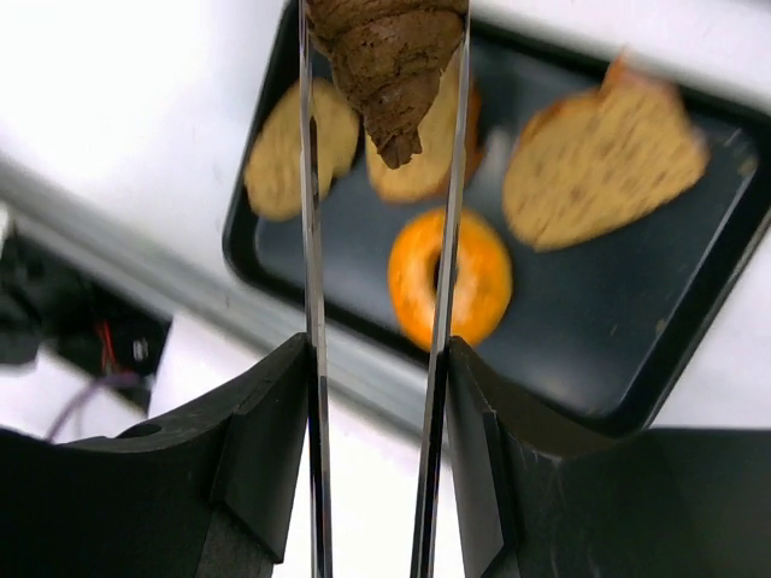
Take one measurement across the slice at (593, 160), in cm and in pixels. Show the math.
Physical span ≈ 8.5 cm
Opposite edges: (555, 103), (633, 219)
Span in pixels = √((633 − 555)² + (219 − 103)²) = 140 px
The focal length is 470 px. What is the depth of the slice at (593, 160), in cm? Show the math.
Distance from the camera = focal length × physical span / span in pixels = 470 × 8.5 / 140 = 28.5 cm
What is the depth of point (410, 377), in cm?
38.2
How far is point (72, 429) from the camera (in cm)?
49.0
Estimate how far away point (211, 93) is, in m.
0.379
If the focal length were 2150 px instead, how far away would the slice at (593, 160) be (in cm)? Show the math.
Distance from the camera = focal length × physical span / span in pixels = 2150 × 8.5 / 140 = 130.5 cm
